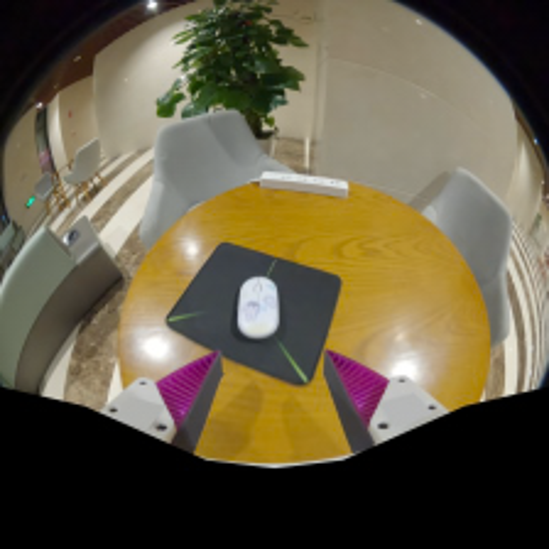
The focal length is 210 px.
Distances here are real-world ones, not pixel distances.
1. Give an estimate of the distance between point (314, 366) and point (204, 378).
I'd say 20.4 cm.
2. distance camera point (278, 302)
I'd estimate 32.1 cm.
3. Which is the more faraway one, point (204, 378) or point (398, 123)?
My answer is point (398, 123).
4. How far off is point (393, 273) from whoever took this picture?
Estimated at 38.3 cm.
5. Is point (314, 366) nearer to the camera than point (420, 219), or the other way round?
Point (314, 366) sits closer.
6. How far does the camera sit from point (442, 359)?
Somewhere near 26.8 cm.
